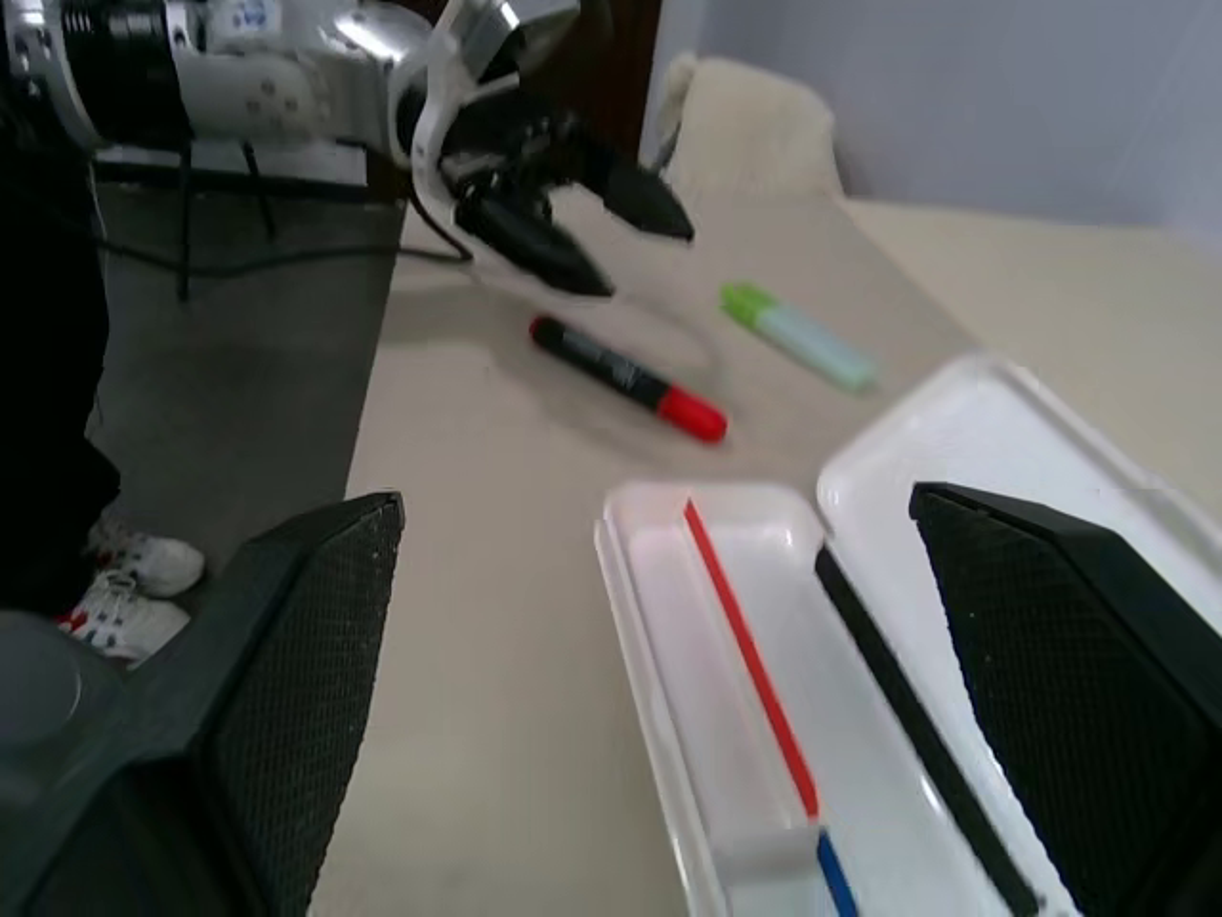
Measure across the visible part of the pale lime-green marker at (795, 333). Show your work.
Actual size: about 12.3 cm
Opposite edges: (722, 287), (870, 381)
Size in the image = sqrt((870 - 722)^2 + (381 - 287)^2) = 175 px
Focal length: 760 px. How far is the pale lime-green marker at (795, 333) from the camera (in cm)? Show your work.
Depth = focal length * actual size / size in the image = 760 * 12.3 / 175 = 53.4 cm
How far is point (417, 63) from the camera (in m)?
0.32
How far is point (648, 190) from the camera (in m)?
0.37
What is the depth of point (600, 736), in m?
0.25
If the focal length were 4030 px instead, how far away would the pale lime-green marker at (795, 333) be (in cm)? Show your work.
Depth = focal length * actual size / size in the image = 4030 * 12.3 / 175 = 283.3 cm
